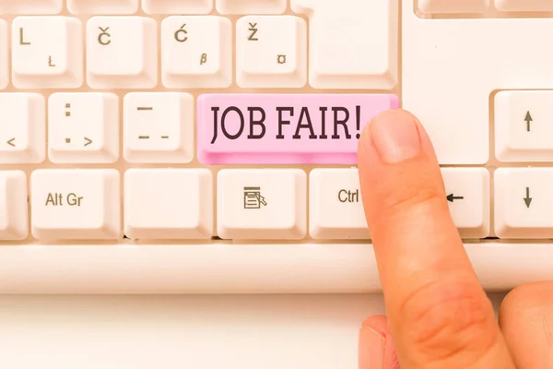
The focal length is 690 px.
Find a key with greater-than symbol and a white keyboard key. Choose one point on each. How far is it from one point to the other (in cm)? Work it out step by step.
Key with greater-than symbol: at (83, 127), depth ~ 17.5 cm
White keyboard key: at (262, 204), depth ~ 17.5 cm
Difference in the image plane ~ 4.9 cm
Depth difference = 17.5 - 17.5 = 0.0 cm
Total distance = sqrt(difference in the image plane**2 + depth difference**2) = sqrt(4.9**2 + 0.0**2) = 4.9 cm
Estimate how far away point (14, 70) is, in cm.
17.6
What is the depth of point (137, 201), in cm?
17.6
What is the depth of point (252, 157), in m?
0.177
